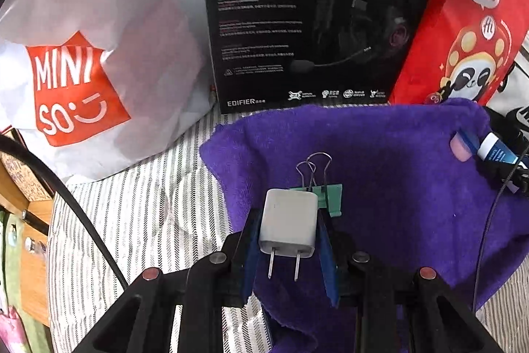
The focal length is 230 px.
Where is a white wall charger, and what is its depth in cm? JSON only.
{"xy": [290, 213], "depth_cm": 10.3}
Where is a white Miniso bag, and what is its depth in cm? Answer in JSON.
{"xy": [101, 81], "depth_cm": 8.7}
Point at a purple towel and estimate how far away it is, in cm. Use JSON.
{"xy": [416, 206], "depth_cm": 18.1}
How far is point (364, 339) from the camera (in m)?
0.041
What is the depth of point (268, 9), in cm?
15.0
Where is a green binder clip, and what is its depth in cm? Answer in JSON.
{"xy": [329, 194], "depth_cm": 16.6}
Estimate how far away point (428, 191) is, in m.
0.191
